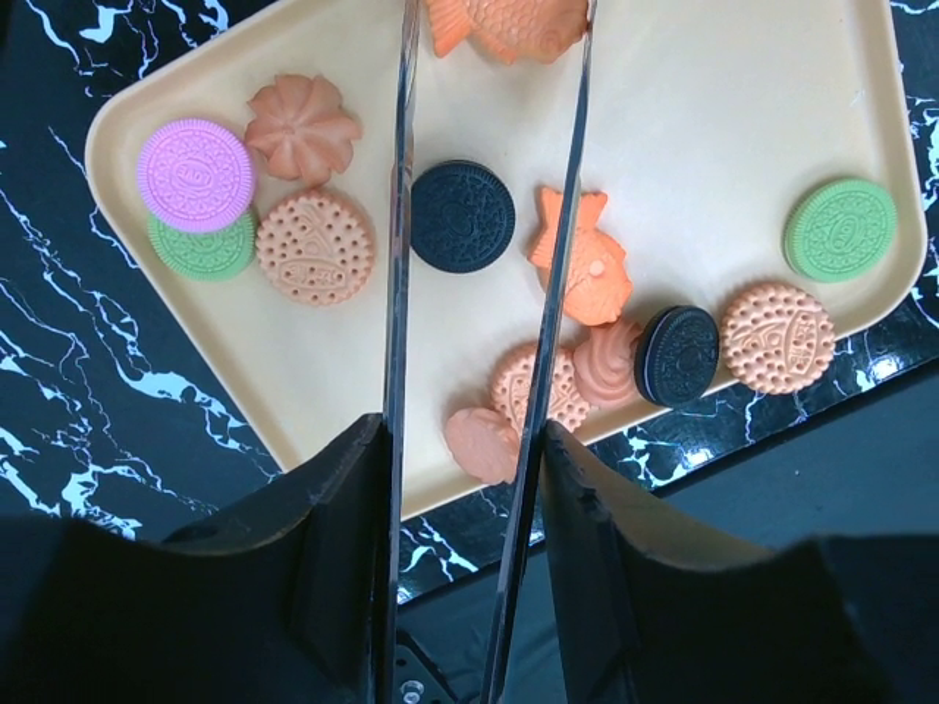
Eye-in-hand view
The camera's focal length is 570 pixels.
Sweeping your eyes across the image from left to right, which do you reach first, the pink cookie located at (x=194, y=165) or the orange fish located at (x=539, y=30)?

the pink cookie

Should a rope on the tray located at (x=731, y=106) be pulled leftwards to centre it in the frame?

yes

If you cut the photo in half but wanted to keep the part of the tray located at (x=731, y=106), which half would you throw away, left or right?

left

If the orange fish located at (x=539, y=30) is struck on the side facing away from the pink cookie located at (x=194, y=165), which way does it get knocked from the camera's view, right or left?

left

